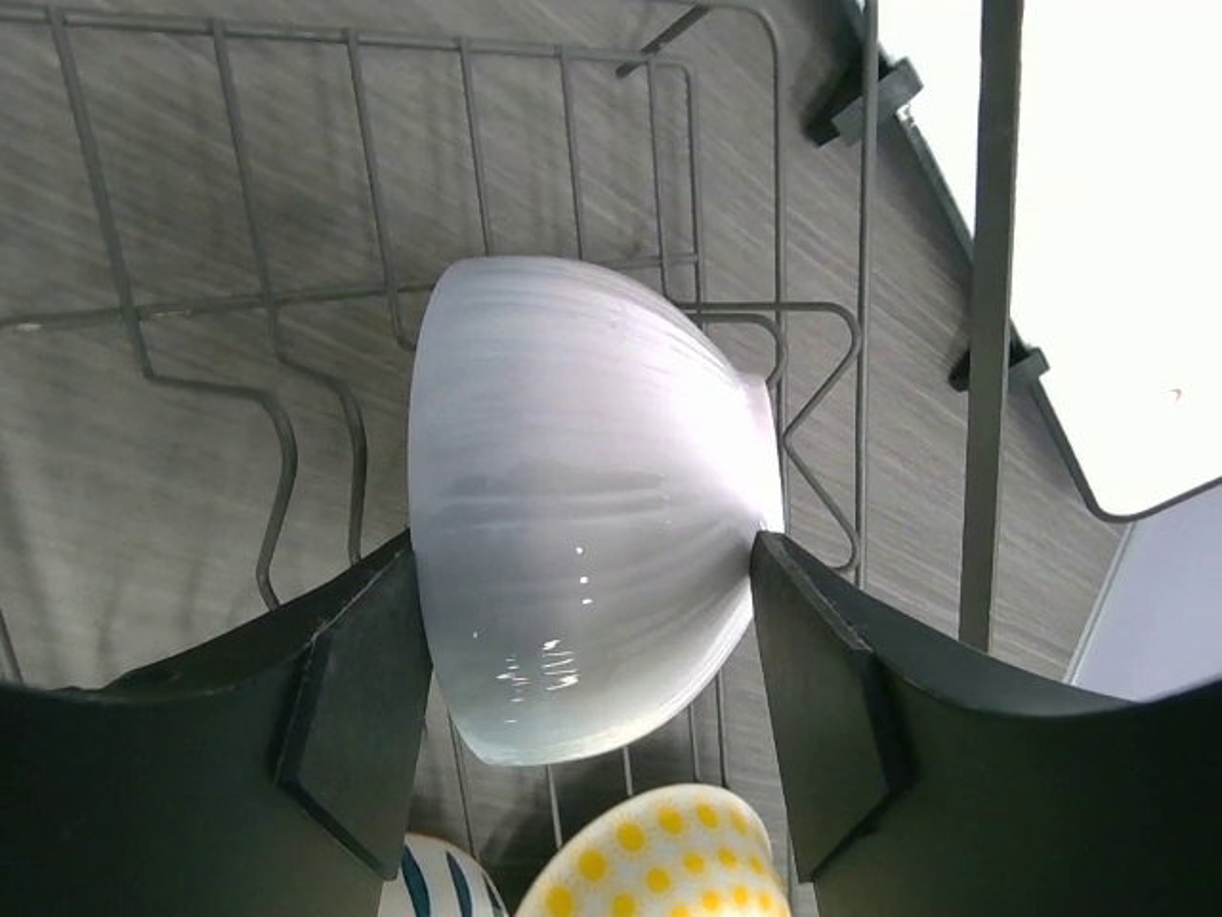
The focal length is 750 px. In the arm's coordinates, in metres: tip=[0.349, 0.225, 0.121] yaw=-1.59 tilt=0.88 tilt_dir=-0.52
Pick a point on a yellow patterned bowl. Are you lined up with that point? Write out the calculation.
Yellow patterned bowl: pixel (680, 851)
Where the gripper would land if it went straight down: (600, 547)
Gap right in the picture ≈ 0.058 m
Gap up in the picture ≈ -0.119 m
Picture right, in the arm's axes = (cos(yaw), sin(yaw)) = (cos(-1.59), sin(-1.59)) = (-0.019, -1.000)
Picture up, in the arm's axes = (-sin(yaw), cos(yaw)) = (1.000, -0.019)
Move = gap right · picture right + gap up · picture up = 0.058 · (-0.019, -1.000) + (-0.119) · (1.000, -0.019) = (-0.120, -0.056) m
Goal = tip + move = (0.349, 0.225) + (-0.120, -0.056) = (0.229, 0.169) m
Distance to move = √((-0.120)² + (-0.056)²) = 0.132 m
Lined up (within 0.02 m)? 0.132 ≥ 0.02, so no
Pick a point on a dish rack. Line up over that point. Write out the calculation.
Dish rack: pixel (676, 253)
Where the gripper would land if it went straight down: (600, 547)
Gap right in the picture ≈ 0.087 m
Gap up in the picture ≈ 0.075 m
Picture right, in the arm's axes = (cos(yaw), sin(yaw)) = (cos(-1.59), sin(-1.59)) = (-0.019, -1.000)
Picture up, in the arm's axes = (-sin(yaw), cos(yaw)) = (1.000, -0.019)
Move = gap right · picture right + gap up · picture up = 0.087 · (-0.019, -1.000) + 0.075 · (1.000, -0.019) = (0.073, -0.088) m
Goal = tip + move = (0.349, 0.225) + (0.073, -0.088) = (0.422, 0.137) m
Distance to move = √(0.073² + (-0.088)²) = 0.114 m
Lined up before moving (within 0.02 m)? 0.114 ≥ 0.02, so no
